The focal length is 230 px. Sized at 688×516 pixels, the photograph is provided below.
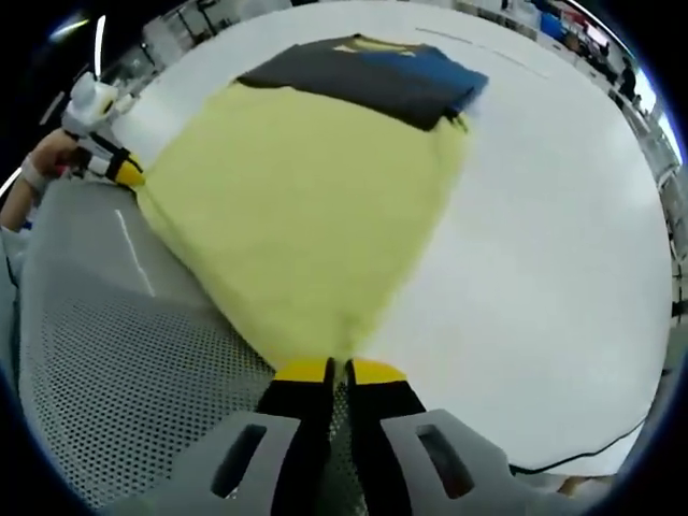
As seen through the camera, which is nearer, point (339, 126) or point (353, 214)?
point (353, 214)

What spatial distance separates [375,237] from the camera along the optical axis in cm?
13.3

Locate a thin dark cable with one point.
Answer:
(583,455)

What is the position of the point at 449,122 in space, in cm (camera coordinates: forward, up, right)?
(15.9, 12.2, 9.8)

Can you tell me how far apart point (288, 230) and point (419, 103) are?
0.17 meters

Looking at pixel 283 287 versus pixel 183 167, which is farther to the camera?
pixel 183 167

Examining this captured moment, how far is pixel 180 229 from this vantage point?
0.549ft

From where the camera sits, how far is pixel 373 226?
135mm

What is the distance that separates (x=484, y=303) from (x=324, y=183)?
129 mm

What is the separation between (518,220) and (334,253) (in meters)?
0.13

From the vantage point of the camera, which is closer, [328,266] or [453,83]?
[328,266]

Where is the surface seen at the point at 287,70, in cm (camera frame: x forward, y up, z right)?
(23.7, 26.9, -7.5)

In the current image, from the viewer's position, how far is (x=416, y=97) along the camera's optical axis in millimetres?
172

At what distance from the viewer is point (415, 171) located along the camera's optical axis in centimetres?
14.2

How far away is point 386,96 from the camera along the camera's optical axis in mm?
180

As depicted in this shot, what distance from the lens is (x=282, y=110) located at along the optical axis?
192 mm

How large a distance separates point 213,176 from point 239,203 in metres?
0.05

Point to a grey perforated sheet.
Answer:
(118, 355)

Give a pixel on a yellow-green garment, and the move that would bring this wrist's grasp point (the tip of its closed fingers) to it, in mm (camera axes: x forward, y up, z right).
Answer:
[301,205], offset (21, 91, -37)

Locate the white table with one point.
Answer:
(536, 237)

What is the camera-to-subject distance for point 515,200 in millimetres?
129
